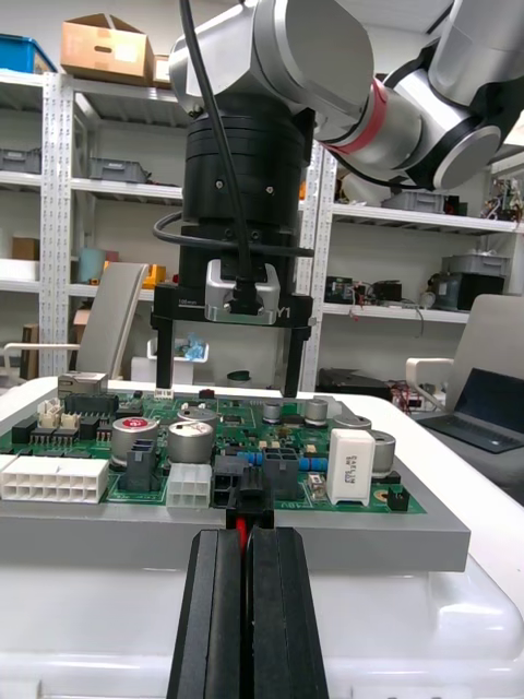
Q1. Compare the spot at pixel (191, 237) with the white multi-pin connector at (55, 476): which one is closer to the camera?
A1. The white multi-pin connector at (55, 476).

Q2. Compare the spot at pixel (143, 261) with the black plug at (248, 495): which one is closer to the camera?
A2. The black plug at (248, 495).

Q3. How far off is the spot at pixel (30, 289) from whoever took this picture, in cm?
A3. Approximately 229.5 cm.

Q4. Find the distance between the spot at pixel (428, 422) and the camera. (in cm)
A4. Approximately 160.5 cm.

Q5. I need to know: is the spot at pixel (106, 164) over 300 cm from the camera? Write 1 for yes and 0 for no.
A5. 0

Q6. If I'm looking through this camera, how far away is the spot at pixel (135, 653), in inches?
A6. Approximately 5.7 in.

